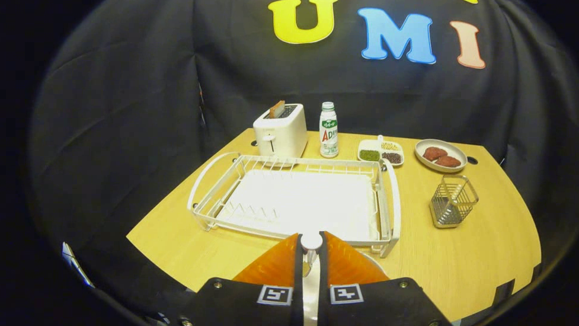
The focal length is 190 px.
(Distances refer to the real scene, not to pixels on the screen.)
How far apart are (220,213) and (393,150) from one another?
0.558 metres

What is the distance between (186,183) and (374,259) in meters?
0.575

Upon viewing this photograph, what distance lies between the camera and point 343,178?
502mm

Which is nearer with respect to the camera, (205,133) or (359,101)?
(359,101)

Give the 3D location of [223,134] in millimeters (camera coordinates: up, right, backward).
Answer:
(188, -388, -1081)

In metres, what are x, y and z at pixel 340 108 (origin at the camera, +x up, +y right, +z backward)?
(0.282, 0.223, -0.815)

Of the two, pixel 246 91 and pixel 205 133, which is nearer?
pixel 246 91

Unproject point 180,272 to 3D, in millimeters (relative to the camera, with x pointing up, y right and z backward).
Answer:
(-244, -224, -274)

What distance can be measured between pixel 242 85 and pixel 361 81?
570 mm

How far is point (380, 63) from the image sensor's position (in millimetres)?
658

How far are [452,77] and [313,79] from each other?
2.187ft

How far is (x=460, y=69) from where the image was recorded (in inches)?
20.49

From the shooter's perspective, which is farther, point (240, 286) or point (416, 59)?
point (416, 59)

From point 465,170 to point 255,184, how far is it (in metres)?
0.661

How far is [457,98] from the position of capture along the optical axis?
0.602 metres

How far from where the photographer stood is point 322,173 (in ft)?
1.743

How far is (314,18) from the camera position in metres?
0.618

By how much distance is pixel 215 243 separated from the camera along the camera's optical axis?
0.350 m

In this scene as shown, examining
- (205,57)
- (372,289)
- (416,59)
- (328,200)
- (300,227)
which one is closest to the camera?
(372,289)

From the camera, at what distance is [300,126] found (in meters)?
0.614

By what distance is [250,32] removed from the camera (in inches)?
28.50

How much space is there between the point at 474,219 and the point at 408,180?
229 mm

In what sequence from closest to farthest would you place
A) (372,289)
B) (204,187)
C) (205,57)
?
(372,289)
(204,187)
(205,57)
